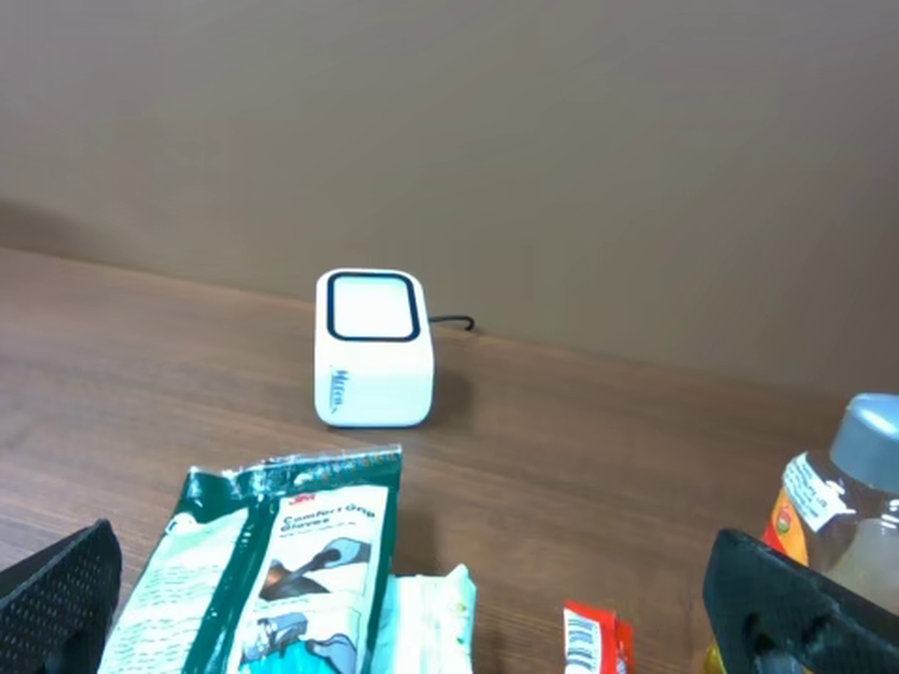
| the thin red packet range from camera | 25.6 centimeters |
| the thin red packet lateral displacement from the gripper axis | right 7.9 centimeters |
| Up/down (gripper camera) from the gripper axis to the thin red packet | down |
